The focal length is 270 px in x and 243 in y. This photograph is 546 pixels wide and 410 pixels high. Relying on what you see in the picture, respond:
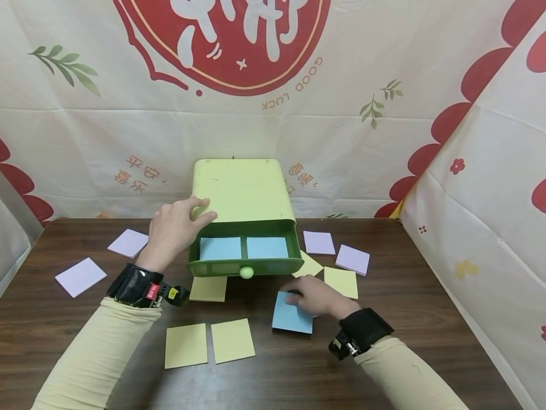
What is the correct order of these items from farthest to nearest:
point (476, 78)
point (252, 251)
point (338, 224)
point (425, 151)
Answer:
point (252, 251) → point (338, 224) → point (425, 151) → point (476, 78)

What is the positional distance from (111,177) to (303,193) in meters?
0.476

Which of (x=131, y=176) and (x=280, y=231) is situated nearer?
(x=280, y=231)

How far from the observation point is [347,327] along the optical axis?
0.430 metres

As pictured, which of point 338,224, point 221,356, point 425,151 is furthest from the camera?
point 338,224

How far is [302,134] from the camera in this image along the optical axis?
0.596 meters

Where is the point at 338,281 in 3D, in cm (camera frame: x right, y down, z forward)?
(15.3, 20.1, 65.0)

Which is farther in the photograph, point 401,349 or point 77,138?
point 77,138

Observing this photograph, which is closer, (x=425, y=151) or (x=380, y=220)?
(x=425, y=151)

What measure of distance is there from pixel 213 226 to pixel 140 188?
25.9 cm

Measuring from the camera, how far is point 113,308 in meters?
0.319

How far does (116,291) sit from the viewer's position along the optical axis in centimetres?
33.1

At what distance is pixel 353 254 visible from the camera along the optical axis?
724mm

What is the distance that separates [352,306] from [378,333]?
63 mm

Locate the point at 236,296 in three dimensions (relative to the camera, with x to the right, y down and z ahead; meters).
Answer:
(-0.081, 0.227, 0.597)

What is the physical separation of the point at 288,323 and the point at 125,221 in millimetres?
504

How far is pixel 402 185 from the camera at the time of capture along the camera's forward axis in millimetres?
762

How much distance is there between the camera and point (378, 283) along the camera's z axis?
679 millimetres

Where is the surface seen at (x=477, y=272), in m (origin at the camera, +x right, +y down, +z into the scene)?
(0.419, 0.156, 0.592)

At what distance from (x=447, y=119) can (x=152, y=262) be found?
0.664m

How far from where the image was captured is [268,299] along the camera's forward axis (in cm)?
60.5

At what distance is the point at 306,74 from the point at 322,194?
1.159 ft

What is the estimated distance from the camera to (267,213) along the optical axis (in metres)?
0.506
